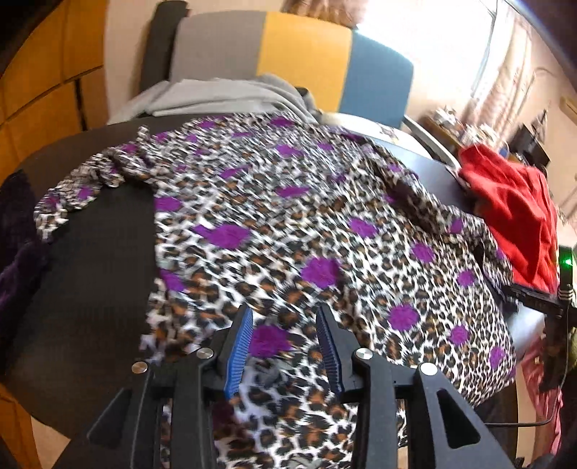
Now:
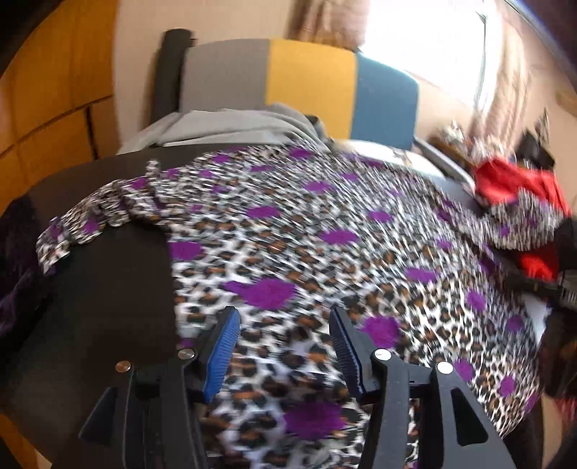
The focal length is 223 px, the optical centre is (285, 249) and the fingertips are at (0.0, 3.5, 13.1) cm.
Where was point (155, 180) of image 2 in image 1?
[146, 145]
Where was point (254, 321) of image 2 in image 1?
[216, 257]
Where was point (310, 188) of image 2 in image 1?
[280, 153]
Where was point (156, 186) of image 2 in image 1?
[146, 149]
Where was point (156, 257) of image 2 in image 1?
[143, 211]
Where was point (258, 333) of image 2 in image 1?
[220, 268]
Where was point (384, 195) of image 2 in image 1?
[351, 166]
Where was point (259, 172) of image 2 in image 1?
[239, 138]
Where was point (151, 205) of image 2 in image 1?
[142, 165]
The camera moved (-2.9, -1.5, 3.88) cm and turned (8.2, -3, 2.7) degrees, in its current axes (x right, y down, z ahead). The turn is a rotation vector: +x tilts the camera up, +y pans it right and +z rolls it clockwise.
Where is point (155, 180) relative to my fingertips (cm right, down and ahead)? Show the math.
Same point in image 1: (146, 145)
Lens distortion: too large to triangulate
Depth by eye ≈ 25.6 cm
Right of the camera ≈ -17.6 cm
Down from the camera ≈ -9.3 cm
Offset = (right, down, depth) − fingertips = (-17.6, -9.3, 25.6) − (0.0, 3.5, 13.1) = (-17.6, -12.8, 12.5) cm
Between the fingers? no
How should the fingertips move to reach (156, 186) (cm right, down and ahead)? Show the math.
Same point in image 1: (146, 149)
Lens distortion: too large to triangulate
Depth by eye ≈ 24.5 cm
Right of the camera ≈ -16.7 cm
Down from the camera ≈ -8.1 cm
Offset = (right, down, depth) − fingertips = (-16.7, -8.1, 24.5) − (0.0, 3.5, 13.1) = (-16.7, -11.6, 11.4) cm
Between the fingers? no
